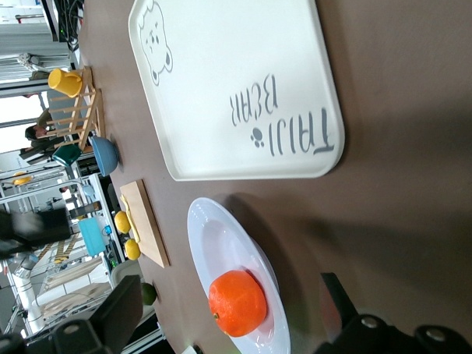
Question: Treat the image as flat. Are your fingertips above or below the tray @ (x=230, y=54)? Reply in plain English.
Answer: The fingertips appear below the tray @ (x=230, y=54) in the image.

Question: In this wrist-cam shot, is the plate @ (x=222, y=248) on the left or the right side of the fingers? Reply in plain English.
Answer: I'm going with left.

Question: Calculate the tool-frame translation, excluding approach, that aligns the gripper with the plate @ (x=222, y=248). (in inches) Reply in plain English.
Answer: Go 1.0 inches left and 3.1 inches down.

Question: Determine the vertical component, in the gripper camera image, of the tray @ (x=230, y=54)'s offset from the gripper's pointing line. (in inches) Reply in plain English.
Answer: Offset is 6.0 inches up.

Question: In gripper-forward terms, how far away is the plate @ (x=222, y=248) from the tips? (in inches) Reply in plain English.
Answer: 9.5 inches forward.

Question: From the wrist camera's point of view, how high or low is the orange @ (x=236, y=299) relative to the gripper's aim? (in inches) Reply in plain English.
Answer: 4.2 inches down in the wrist view.

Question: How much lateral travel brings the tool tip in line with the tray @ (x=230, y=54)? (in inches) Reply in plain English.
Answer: 0.3 inches left, more or less.

